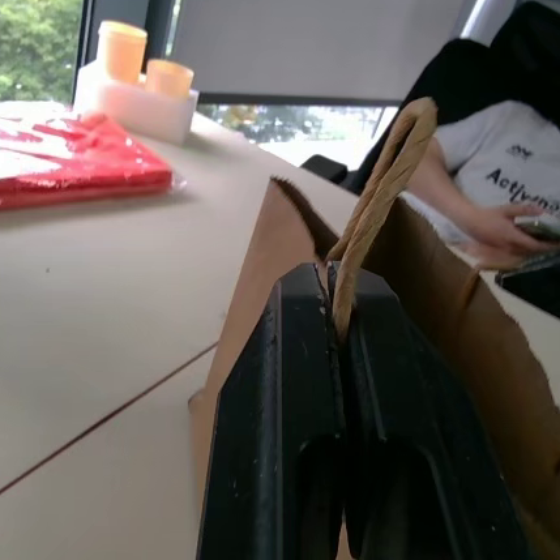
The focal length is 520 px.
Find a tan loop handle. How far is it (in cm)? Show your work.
Position in the image: (396, 165)
Edges: (332, 306), (422, 100)
Apparent span = sqrt((422 - 332)**2 + (306 - 100)**2) = 225 px
Physical span ~ 3.3 cm
Depth = focal length * physical span / apparent span = 520 * 3.3 / 225 = 7.6 cm
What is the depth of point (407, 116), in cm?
7.5
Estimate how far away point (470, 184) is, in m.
0.994
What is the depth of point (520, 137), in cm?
98.5
